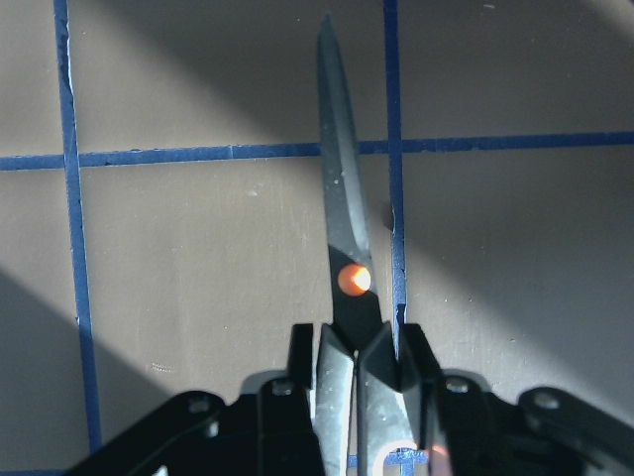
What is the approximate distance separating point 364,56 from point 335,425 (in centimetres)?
27.2

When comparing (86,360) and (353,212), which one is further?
(86,360)

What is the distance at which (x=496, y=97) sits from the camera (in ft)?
1.112

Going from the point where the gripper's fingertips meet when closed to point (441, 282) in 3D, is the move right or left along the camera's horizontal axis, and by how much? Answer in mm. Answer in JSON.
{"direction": "right", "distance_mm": 76}

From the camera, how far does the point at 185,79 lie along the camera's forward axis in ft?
1.095

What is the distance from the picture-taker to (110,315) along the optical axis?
1.132ft

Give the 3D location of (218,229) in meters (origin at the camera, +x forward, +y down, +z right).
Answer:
(0.342, -0.005, -0.078)

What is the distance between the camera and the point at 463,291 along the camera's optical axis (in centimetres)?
34.8

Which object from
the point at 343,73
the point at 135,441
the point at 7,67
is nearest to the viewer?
the point at 135,441

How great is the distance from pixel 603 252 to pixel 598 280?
2.1cm

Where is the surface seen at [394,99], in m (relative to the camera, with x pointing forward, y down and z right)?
(0.338, -0.100, 0.051)

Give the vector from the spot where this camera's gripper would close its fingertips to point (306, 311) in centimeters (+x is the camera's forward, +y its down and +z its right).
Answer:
(18.7, 1.8, -2.5)

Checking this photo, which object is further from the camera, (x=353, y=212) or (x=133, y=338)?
(x=133, y=338)

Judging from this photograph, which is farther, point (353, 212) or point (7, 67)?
point (7, 67)

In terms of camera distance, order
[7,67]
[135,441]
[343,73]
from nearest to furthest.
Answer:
[135,441]
[343,73]
[7,67]

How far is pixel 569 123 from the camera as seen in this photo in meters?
0.341

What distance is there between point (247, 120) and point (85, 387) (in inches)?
9.22

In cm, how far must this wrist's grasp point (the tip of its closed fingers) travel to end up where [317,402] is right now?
2.6

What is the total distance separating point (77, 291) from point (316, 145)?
208 mm

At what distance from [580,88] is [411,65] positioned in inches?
4.95

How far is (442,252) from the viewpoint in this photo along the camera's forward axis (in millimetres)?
345

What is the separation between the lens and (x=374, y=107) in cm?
33.8

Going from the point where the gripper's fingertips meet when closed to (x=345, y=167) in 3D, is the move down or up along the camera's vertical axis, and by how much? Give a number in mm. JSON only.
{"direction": "up", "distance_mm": 60}

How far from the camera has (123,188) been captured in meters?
0.338

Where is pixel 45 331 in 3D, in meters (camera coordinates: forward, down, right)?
(0.345, 0.071, -0.209)

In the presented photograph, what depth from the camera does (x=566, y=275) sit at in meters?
0.349

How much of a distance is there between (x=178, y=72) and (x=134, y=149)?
0.210ft
